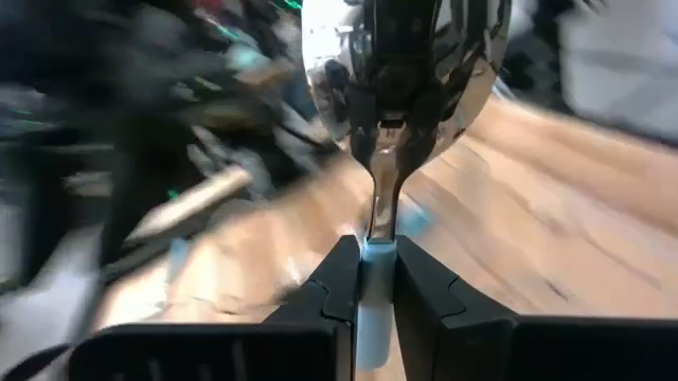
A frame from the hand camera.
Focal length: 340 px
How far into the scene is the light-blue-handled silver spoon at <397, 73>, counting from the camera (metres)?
0.078 metres

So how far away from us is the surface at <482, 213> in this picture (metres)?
0.388 metres

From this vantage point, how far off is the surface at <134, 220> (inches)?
7.0 inches

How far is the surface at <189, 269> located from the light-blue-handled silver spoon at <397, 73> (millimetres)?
550 millimetres

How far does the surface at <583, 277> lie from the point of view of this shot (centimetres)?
28.7 centimetres

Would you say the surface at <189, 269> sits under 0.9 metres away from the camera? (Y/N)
Y

